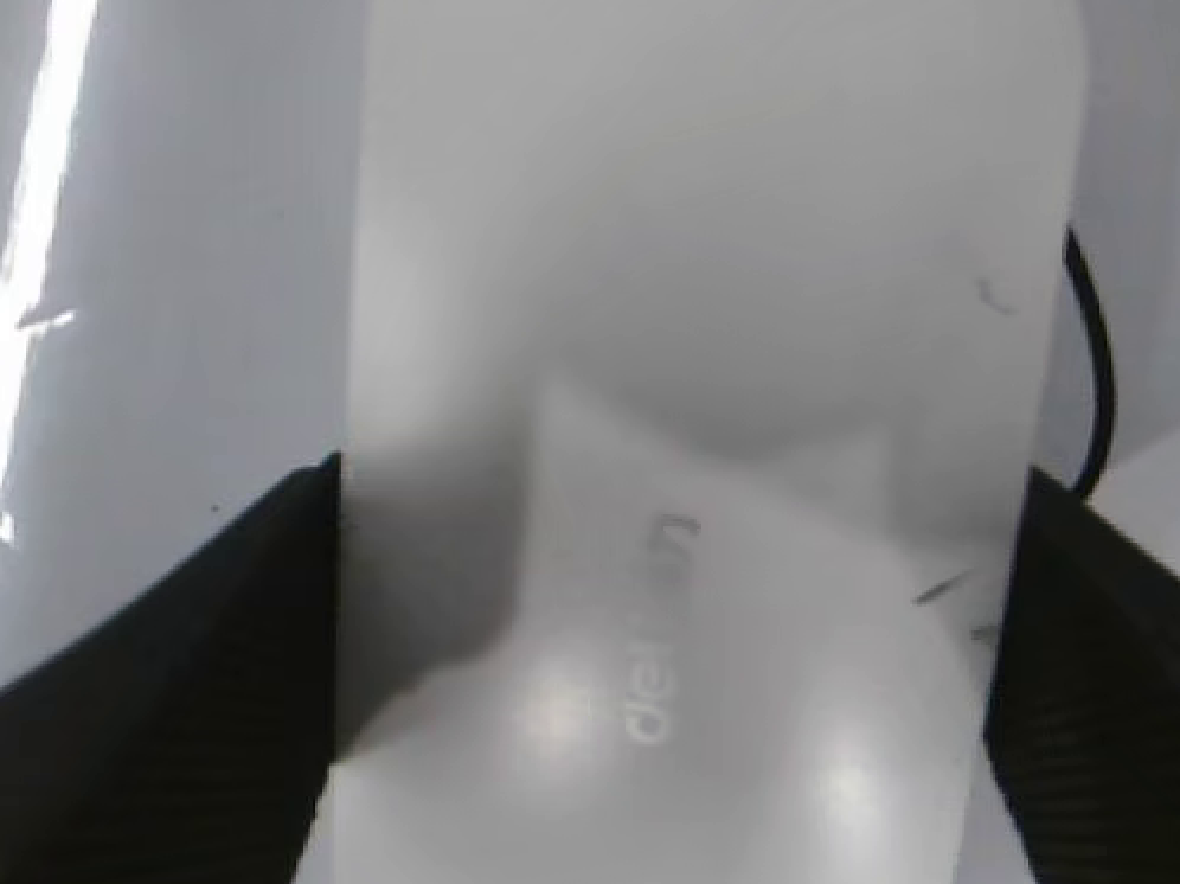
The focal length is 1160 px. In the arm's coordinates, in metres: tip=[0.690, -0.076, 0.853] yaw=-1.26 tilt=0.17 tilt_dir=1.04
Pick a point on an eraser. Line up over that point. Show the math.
Eraser: at (702, 366)
Spot straight below the gripper: (657, 542)
Gap right in the picture: about 0.005 m
Gap up in the picture: about 0.025 m
Picture right, in the arm's axes = (cos(yaw), sin(yaw)) = (cos(-1.26), sin(-1.26)) = (0.306, -0.952)
Picture up, in the arm's axes = (-sin(yaw), cos(yaw)) = (0.952, 0.306)
Move = gap right * picture right + gap up * picture up = 0.005 * (0.306, -0.952) + 0.025 * (0.952, 0.306) = (0.025, 0.003) m
Target = tip + move = (0.690, -0.076) + (0.025, 0.003) = (0.715, -0.073) m
Distance to move = sqrt(0.025^2 + 0.003^2) = 0.025 m
Already lined up (within 0.02 m)? 0.025 >= 0.02, so no
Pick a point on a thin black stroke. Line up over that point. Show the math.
Thin black stroke: at (1102, 375)
Spot straight below the gripper: (657, 542)
Gap right in the picture: about 0.048 m
Gap up in the picture: about 0.014 m
Picture right, in the arm's axes = (cos(yaw), sin(yaw)) = (cos(-1.26), sin(-1.26)) = (0.306, -0.952)
Picture up, in the arm's axes = (-sin(yaw), cos(yaw)) = (0.952, 0.306)
Move = gap right * picture right + gap up * picture up = 0.048 * (0.306, -0.952) + 0.014 * (0.952, 0.306) = (0.028, -0.041) m
Target = tip + move = (0.690, -0.076) + (0.028, -0.041) = (0.718, -0.117) m
Distance to move = sqrt(0.028^2 + (-0.041)^2) = 0.050 m
Already lined up (within 0.02 m)? 0.050 >= 0.02, so no
